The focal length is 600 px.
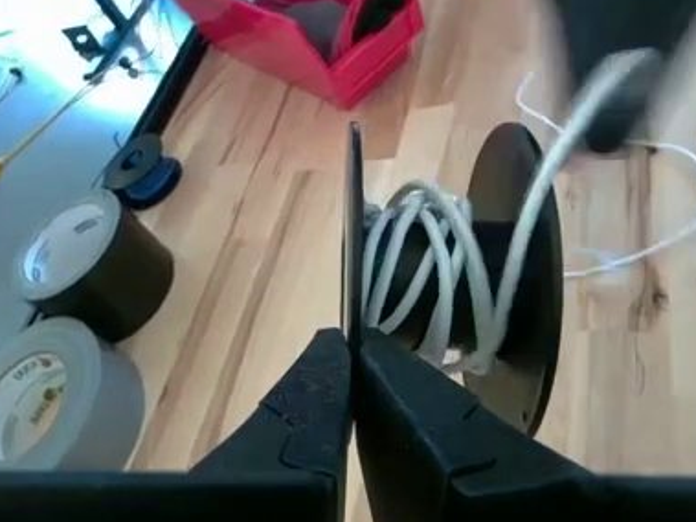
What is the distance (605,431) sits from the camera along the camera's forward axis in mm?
306

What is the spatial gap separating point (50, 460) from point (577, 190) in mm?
374

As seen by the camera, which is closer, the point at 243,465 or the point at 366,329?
the point at 243,465

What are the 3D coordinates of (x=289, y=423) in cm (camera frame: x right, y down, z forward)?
(-0.7, 1.9, 6.9)

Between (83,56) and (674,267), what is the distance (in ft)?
10.614

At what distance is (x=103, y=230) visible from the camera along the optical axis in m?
0.438

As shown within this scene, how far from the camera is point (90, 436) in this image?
1.198ft

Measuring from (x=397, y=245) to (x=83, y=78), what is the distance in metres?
3.172

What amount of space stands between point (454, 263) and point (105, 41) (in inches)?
126.42

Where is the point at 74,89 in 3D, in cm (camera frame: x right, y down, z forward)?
(-135.7, -85.3, 280.9)

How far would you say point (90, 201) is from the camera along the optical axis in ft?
1.526

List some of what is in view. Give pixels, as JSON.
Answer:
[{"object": "white cord", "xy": [425, 274]}, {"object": "black disc", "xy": [355, 228]}]

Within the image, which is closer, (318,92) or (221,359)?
(221,359)

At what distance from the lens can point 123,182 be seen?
1.765ft

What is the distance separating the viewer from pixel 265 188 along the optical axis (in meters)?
0.508

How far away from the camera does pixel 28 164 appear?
8.278ft

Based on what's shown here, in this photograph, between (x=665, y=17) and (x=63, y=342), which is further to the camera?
(x=63, y=342)

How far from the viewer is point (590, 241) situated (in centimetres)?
37.0
